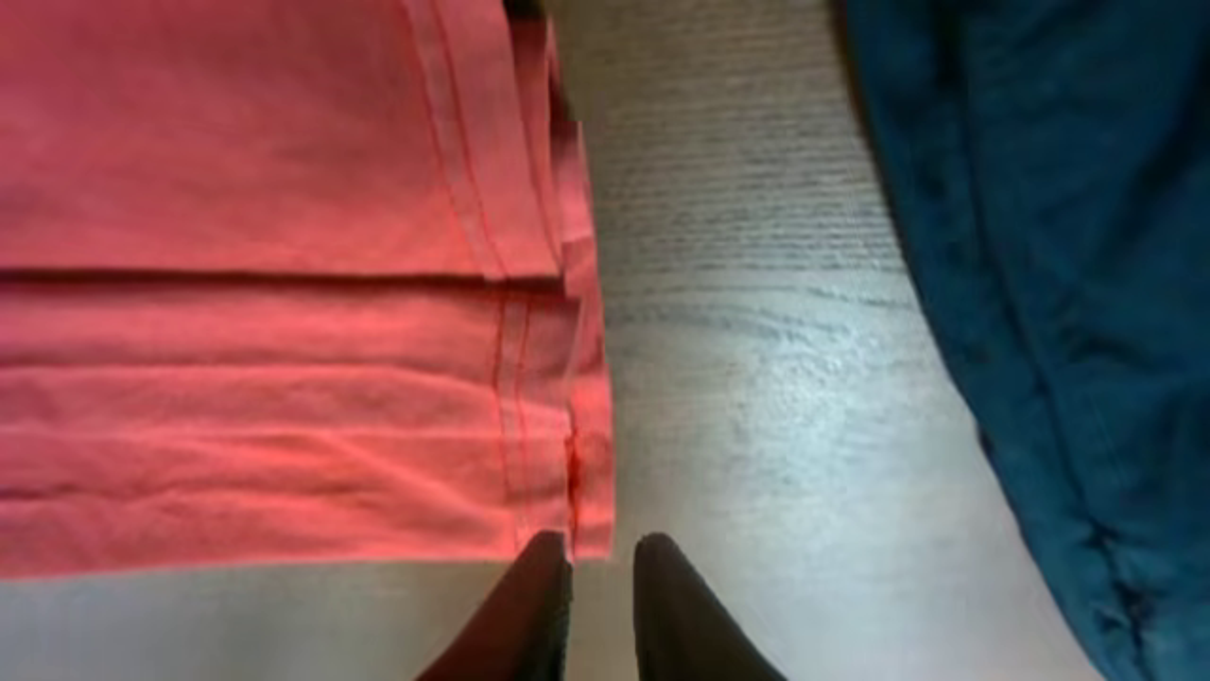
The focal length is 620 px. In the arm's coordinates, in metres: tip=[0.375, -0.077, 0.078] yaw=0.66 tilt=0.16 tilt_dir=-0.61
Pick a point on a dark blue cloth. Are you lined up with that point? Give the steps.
Dark blue cloth: pixel (1035, 97)
Going straight down, the gripper lands at: (587, 304)
Gap right in the image: about 0.095 m
Gap up in the image: about 0.054 m
Image right, in the arm's axes = (cos(yaw), sin(yaw)) = (cos(0.66), sin(0.66)) = (0.790, 0.613)
Image up, in the arm's axes = (-sin(yaw), cos(yaw)) = (-0.613, 0.790)
Move = gap right * image right + gap up * image up = 0.095 * (0.790, 0.613) + 0.054 * (-0.613, 0.790) = (0.042, 0.101) m
New position = tip + move = (0.375, -0.077) + (0.042, 0.101) = (0.417, 0.024) m
Distance to move = sqrt(0.042^2 + 0.101^2) = 0.109 m
Lined up (within 0.02 m)? 0.109 >= 0.02, so no
